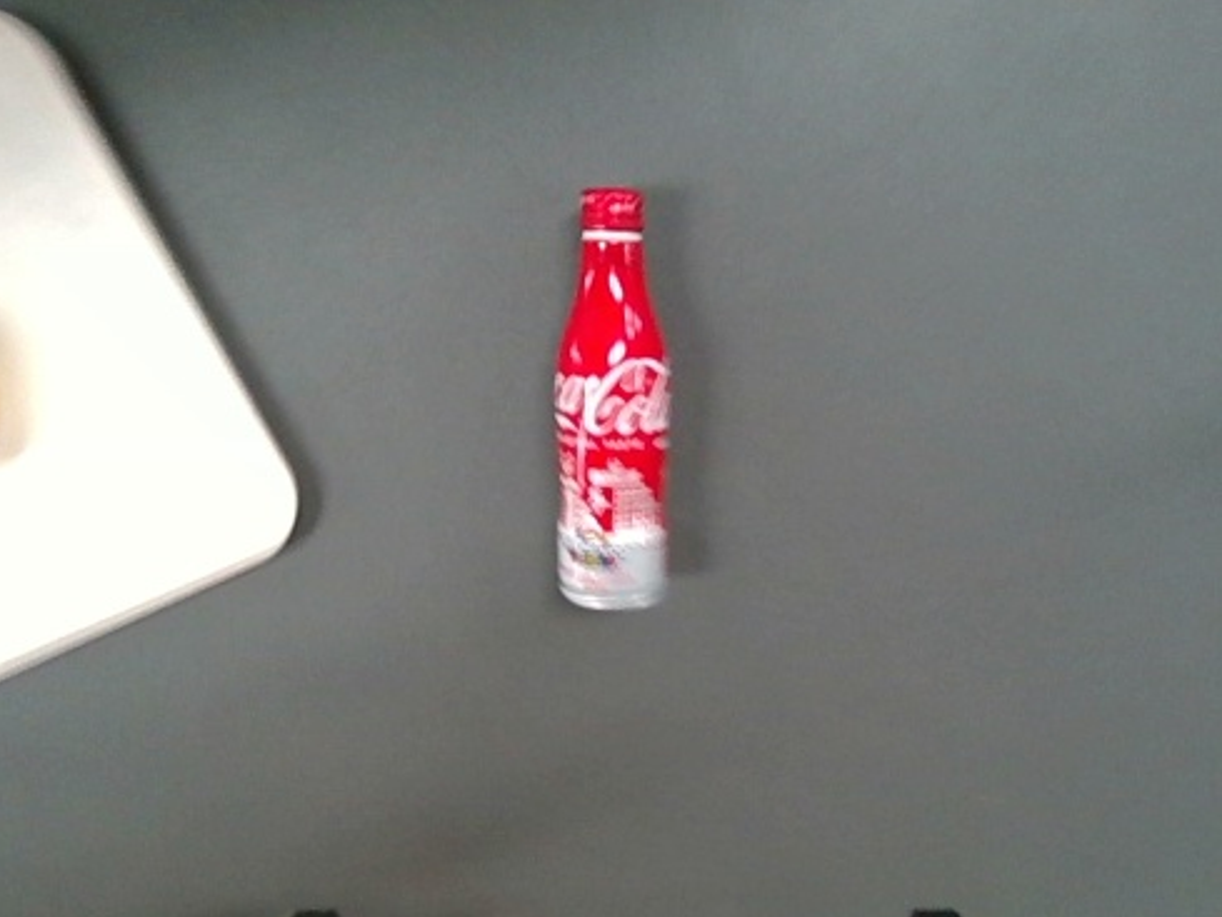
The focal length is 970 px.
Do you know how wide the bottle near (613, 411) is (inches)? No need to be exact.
Something like 2 in.
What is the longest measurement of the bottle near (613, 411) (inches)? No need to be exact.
I'd say 7 in.
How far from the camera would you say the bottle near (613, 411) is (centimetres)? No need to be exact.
That's 41 cm.
